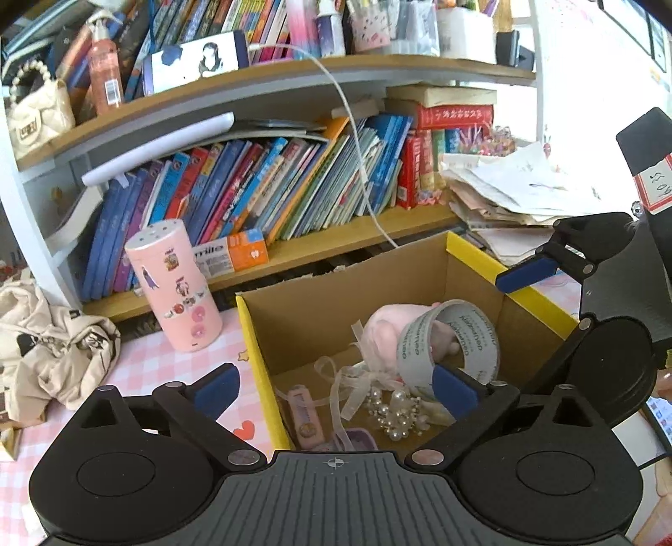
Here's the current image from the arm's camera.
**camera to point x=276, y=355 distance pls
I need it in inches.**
13.0 in.

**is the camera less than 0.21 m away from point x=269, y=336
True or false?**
False.

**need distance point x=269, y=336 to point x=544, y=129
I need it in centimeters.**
65.7 cm.

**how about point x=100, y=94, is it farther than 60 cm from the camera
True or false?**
False.

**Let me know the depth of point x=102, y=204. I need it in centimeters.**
39.2 cm.

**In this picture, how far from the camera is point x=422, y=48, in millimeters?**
352 mm.

